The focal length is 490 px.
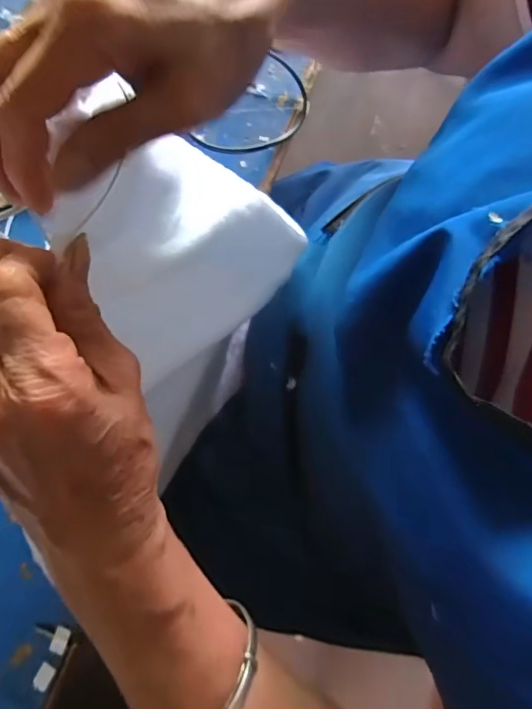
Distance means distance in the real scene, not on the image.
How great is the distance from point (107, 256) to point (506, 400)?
16.0 cm

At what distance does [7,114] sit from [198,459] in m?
0.310

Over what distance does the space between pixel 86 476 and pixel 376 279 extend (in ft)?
0.446

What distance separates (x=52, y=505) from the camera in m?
0.170

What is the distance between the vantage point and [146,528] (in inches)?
7.59

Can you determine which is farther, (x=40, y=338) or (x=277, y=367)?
(x=277, y=367)

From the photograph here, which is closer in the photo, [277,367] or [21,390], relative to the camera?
[21,390]

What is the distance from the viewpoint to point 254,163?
35.6 cm

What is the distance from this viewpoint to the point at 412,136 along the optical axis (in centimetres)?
112.2

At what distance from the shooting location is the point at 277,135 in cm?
36.3

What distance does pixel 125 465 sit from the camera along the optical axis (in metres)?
0.179

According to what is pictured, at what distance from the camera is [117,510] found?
18.2 cm

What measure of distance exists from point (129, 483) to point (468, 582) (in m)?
0.120

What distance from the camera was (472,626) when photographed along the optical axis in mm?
189

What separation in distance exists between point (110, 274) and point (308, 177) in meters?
0.317

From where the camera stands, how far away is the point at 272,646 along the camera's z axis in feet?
0.808

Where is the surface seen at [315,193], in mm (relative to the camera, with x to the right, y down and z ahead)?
(44, -155, 443)

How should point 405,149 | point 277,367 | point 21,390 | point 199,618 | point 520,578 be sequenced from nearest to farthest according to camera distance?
point 21,390 → point 520,578 → point 199,618 → point 277,367 → point 405,149

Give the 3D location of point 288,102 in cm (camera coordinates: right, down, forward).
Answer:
(1.7, -20.7, 36.7)

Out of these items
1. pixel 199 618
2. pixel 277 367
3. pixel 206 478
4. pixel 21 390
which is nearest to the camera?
pixel 21 390

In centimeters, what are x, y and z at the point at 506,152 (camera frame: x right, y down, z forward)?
(9.7, -8.4, 19.7)

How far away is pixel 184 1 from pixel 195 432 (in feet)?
0.994
